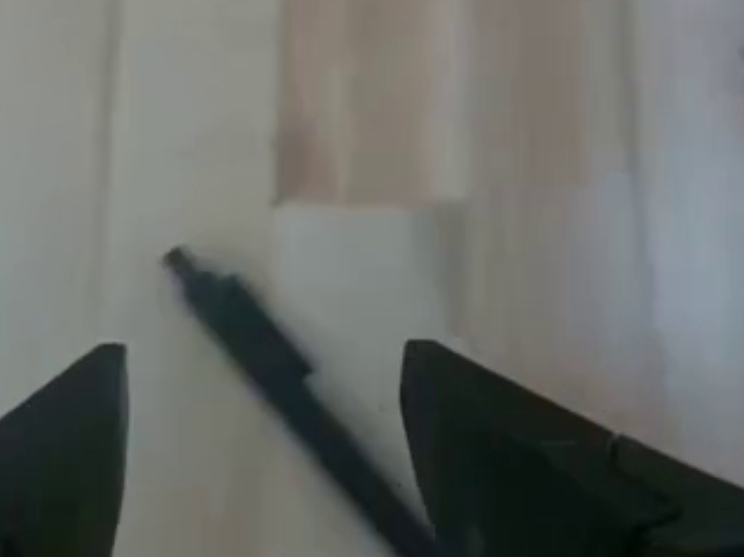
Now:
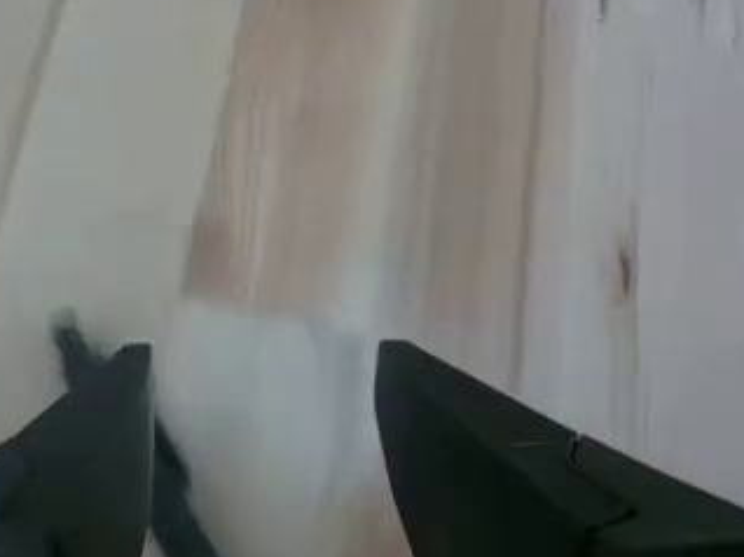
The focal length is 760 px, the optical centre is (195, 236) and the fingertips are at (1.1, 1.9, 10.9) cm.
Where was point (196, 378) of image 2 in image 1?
[304, 277]
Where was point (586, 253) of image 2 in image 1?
[706, 61]
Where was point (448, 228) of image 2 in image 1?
[537, 73]
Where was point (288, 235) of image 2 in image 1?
[370, 122]
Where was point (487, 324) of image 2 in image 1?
[598, 162]
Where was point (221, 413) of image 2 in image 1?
[334, 302]
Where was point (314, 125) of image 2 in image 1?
[377, 5]
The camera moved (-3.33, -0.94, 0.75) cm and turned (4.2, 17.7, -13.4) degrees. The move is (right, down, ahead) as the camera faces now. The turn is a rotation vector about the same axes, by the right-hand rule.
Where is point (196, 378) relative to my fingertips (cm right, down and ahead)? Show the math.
Same point in image 1: (304, 277)
Lens distortion: small
With the camera's turn undone = (304, 277) rotated by (-4.2, -17.7, 13.4) degrees = (50, 330)
Disparity in x = 50 - 196 = -146 px
Pixels from centre = 50 - 195 = -145 px
Depth = (focal length * move right - pixels from centre * move ahead) / disparity = (760 * (-3.33) - (-145) * 0.75) / (-146) = (-2530.8 - (-108.75)) / (-146) = -2422.05 / (-146) = 16.6 cm
Right of the camera = (x - centre x) * depth / focal length = (196 - 195) * 16.6 / 760 = 0.0 cm
Down from the camera = (y - centre y) * depth / focal length = (378 - 236) * 16.6 / 760 = 3.1 cm
From the fingertips = (right, down, depth) - fingertips = (0.0, 3.1, 16.6) - (1.1, 1.9, 10.9) = (-1.1, 1.2, 5.7) cm
Would the fingertips close on that exact spot? no
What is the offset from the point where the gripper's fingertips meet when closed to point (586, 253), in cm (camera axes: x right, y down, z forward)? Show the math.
Same point in image 1: (706, 61)
Lens distortion: small
With the camera's turn undone = (706, 61) rotated by (-4.2, -17.7, 13.4) degrees = (430, 219)
Disparity in x = 430 - 586 = -156 px
Pixels from centre = 430 - 195 = 235 px
Depth = (focal length * move right - pixels from centre * move ahead) / disparity = (760 * (-3.33) - 235 * 0.75) / (-156) = (-2530.8 - 176.25) / (-156) = -2707.05 / (-156) = 17.4 cm
Right of the camera = (x - centre x) * depth / focal length = (586 - 195) * 17.4 / 760 = 9.0 cm
Down from the camera = (y - centre y) * depth / focal length = (253 - 236) * 17.4 / 760 = 0.4 cm
From the fingertips = (right, down, depth) - fingertips = (9.0, 0.4, 17.4) - (1.1, 1.9, 10.9) = (7.9, -1.5, 6.5) cm
Would the fingertips close on that exact spot? no
